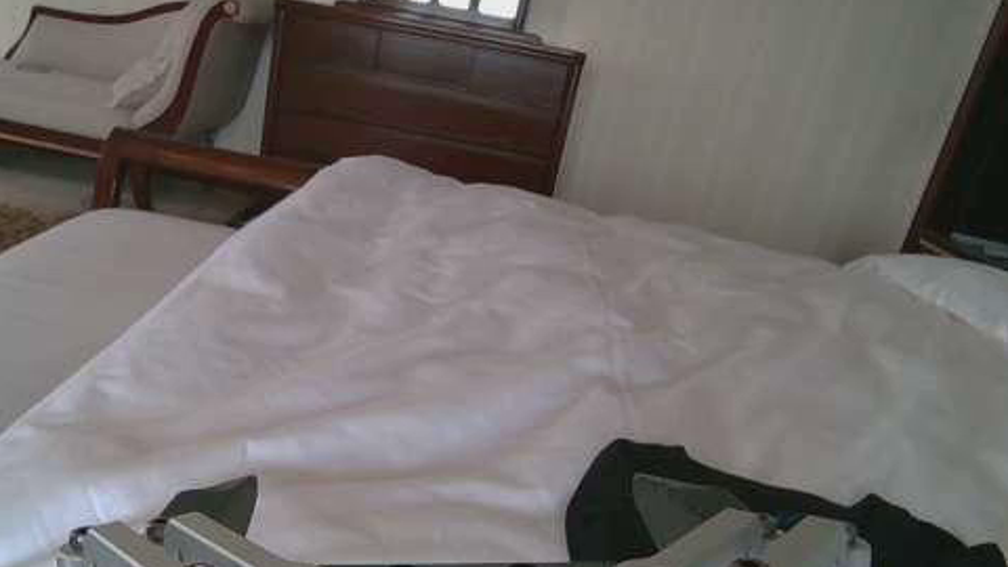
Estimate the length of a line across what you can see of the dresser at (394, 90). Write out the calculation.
True span: about 113.4 cm
Opposite edges: (272, 74), (570, 114)
Span in the image = sqrt((570 - 272)^2 + (114 - 74)^2) = 301 px
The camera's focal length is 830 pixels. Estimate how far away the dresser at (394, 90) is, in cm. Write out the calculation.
Depth = focal length * true span / span in the image = 830 * 113.4 / 301 = 312.7 cm
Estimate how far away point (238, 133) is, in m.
3.67
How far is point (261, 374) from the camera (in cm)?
71.8
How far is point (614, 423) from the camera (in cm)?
76.7
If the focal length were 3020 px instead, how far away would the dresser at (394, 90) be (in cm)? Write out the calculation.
Depth = focal length * true span / span in the image = 3020 * 113.4 / 301 = 1137.8 cm
